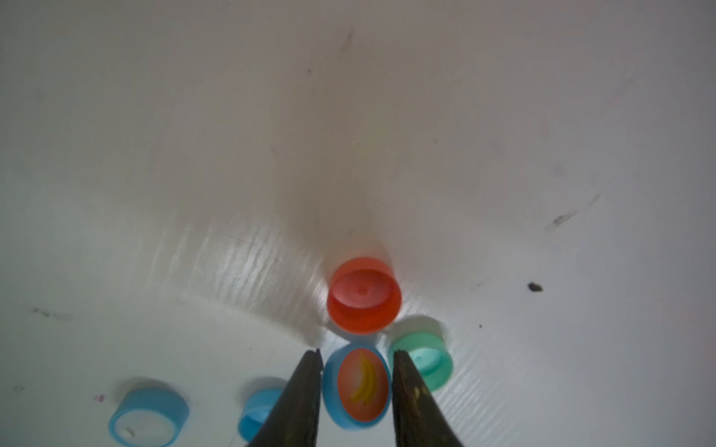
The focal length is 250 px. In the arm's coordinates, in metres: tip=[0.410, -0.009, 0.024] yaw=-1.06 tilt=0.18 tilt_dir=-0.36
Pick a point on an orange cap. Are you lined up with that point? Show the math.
Orange cap: pixel (364, 291)
Going straight down, the gripper lands at: (356, 362)
Gap right in the picture ≈ 0.004 m
Gap up in the picture ≈ 0.025 m
Picture right, in the arm's axes = (cos(yaw), sin(yaw)) = (cos(-1.06), sin(-1.06)) = (0.489, -0.872)
Picture up, in the arm's axes = (-sin(yaw), cos(yaw)) = (0.872, 0.489)
Move = gap right × picture right + gap up × picture up = 0.004 × (0.489, -0.872) + 0.025 × (0.872, 0.489) = (0.024, 0.009) m
Goal = tip + move = (0.410, -0.009) + (0.024, 0.009) = (0.434, 0.000) m
Distance to move = √(0.024² + 0.009²) = 0.026 m
Lined up (within 0.02 m)? 0.026 ≥ 0.02, so no
